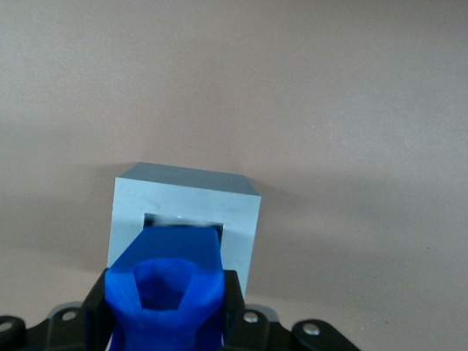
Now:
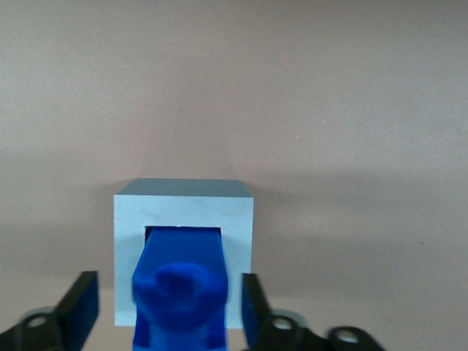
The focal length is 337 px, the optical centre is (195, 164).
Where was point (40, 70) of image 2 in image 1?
[51, 29]
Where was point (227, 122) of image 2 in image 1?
[242, 103]
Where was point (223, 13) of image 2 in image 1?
out of view
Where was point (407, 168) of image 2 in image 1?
[422, 170]
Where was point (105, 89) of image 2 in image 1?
[117, 56]
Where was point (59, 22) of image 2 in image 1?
out of view
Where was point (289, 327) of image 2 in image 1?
on the gripper
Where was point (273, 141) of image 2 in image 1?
[287, 128]
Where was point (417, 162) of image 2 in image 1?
[433, 164]
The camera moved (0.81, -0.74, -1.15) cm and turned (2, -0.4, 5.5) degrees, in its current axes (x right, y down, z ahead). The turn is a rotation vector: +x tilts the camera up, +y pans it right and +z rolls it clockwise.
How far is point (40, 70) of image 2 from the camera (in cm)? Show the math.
Same point in image 1: (51, 29)
Lens distortion: small
With the camera's turn undone = (51, 29) rotated by (-2, 0.4, -5.5) degrees = (44, 57)
Disparity in y = 57 - 70 = -13 px
Pixels from centre = 57 - 164 = -107 px
Depth = (focal length × move down - pixels from centre × move ahead) / disparity = (337 × (-0.74) - (-107) × (-1.15)) / (-13) = (-249.38 - 123.05) / (-13) = -372.43 / (-13) = 28.6 cm
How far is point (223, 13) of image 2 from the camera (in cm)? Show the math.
Same point in image 1: out of view, so can't triangulate
Depth ≈ 27.7 cm
